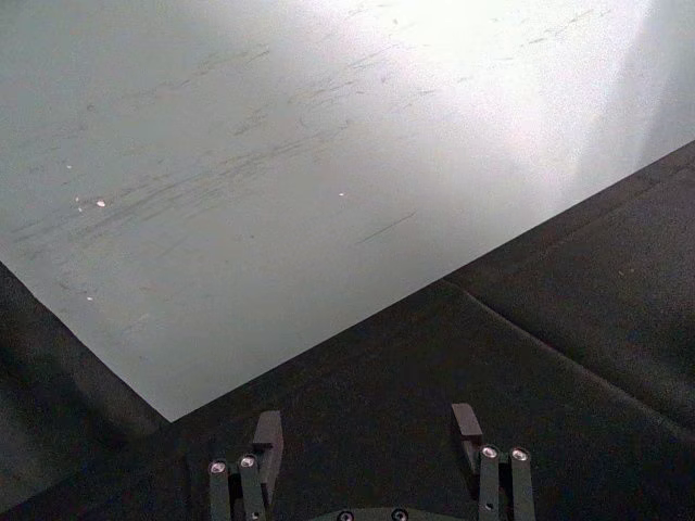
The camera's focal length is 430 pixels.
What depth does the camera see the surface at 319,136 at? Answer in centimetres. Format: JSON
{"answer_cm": 64.8}

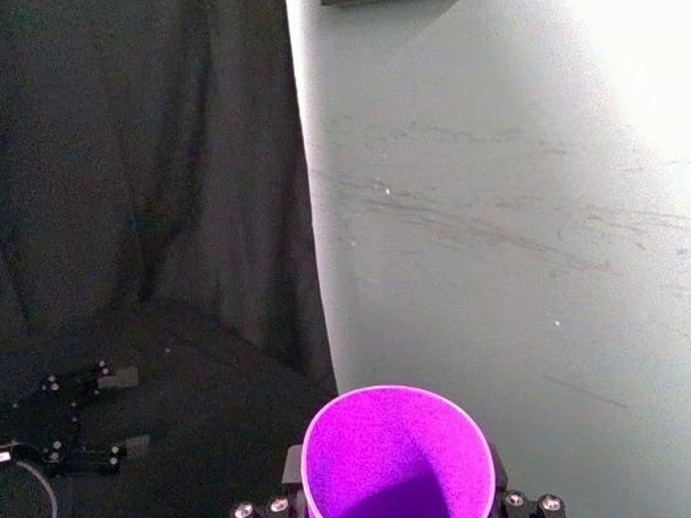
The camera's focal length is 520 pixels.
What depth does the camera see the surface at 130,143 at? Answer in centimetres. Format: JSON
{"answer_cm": 82.8}

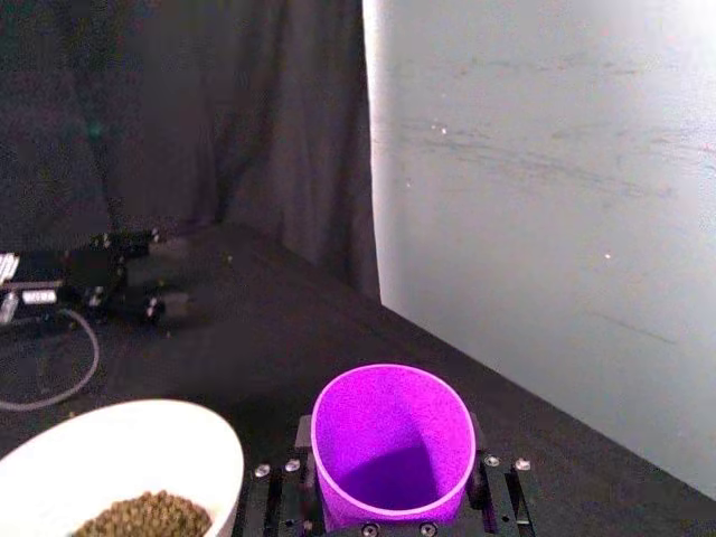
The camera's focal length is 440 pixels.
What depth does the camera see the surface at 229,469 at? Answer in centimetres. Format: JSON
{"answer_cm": 24.0}

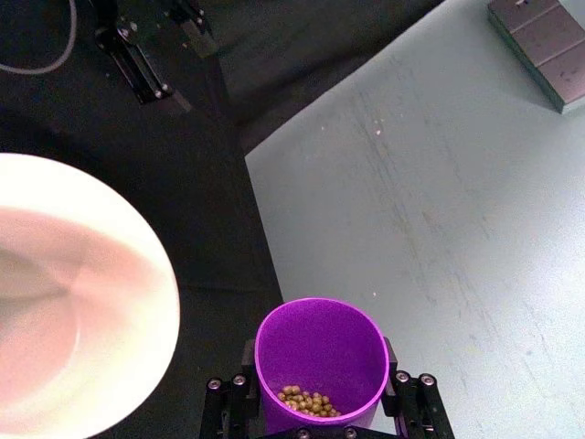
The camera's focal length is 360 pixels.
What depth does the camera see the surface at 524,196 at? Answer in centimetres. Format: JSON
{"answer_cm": 62.1}

